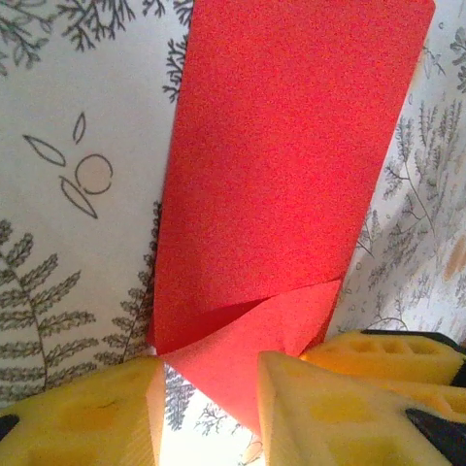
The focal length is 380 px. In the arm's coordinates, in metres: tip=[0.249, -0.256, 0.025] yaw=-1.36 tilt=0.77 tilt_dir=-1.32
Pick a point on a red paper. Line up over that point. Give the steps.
Red paper: at (294, 86)
Where the gripper would land: (183, 351)
Offset right in the image: about 0.038 m
Offset up in the image: about 0.064 m
Image right, in the arm's axes = (cos(yaw), sin(yaw)) = (cos(-1.36), sin(-1.36)) = (0.209, -0.978)
Image up, in the arm's axes = (-sin(yaw), cos(yaw)) = (0.978, 0.209)
Move = offset right * image right + offset up * image up = 0.038 * (0.209, -0.978) + 0.064 * (0.978, 0.209) = (0.071, -0.024) m
Goal = tip + move = (0.249, -0.256) + (0.071, -0.024) = (0.320, -0.280) m
Distance to move = sqrt(0.071^2 + (-0.024)^2) = 0.075 m
Lined up to begin with (within 0.02 m)? 0.075 >= 0.02, so no
